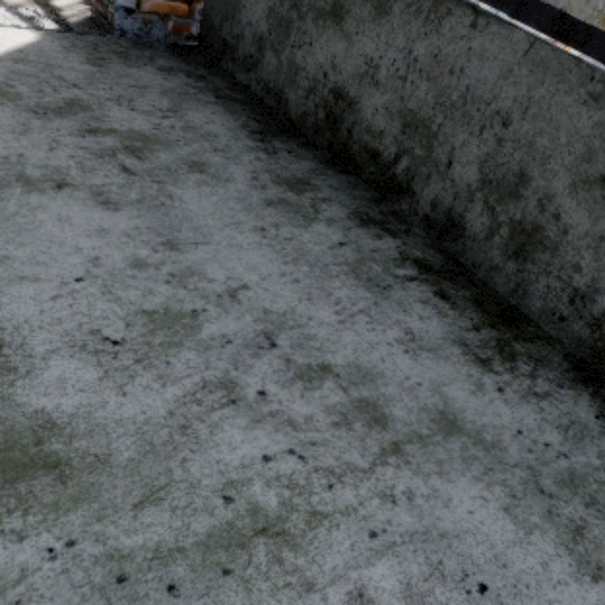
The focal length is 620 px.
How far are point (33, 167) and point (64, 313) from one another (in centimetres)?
81

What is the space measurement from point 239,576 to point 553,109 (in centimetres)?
187

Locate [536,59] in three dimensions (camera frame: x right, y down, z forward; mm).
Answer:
(797, -810, 2263)

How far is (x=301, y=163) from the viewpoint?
9.68ft

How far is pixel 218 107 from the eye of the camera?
3212 mm

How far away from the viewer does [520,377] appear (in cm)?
204

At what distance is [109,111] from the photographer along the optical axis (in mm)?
2812

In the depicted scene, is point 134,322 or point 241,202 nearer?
point 134,322

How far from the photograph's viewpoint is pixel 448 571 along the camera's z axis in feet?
4.37

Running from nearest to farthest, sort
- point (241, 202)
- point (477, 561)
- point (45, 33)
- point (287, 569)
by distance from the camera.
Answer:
point (287, 569), point (477, 561), point (241, 202), point (45, 33)

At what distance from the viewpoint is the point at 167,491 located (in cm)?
131

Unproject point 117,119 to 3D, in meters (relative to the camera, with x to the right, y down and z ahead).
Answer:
(-0.79, -0.76, 2.77)

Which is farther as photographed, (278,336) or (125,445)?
(278,336)

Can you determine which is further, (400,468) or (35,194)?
(35,194)

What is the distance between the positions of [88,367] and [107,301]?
282mm

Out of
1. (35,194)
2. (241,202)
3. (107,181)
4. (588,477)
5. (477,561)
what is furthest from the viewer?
(241,202)

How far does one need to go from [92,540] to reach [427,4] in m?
2.32

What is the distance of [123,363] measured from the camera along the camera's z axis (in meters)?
1.59

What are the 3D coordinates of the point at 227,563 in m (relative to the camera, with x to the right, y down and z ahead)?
(-0.15, 0.53, 1.20)

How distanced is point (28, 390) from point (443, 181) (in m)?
1.84

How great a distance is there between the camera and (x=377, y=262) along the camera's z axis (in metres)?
2.40

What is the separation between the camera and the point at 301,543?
129cm

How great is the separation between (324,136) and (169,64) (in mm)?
995
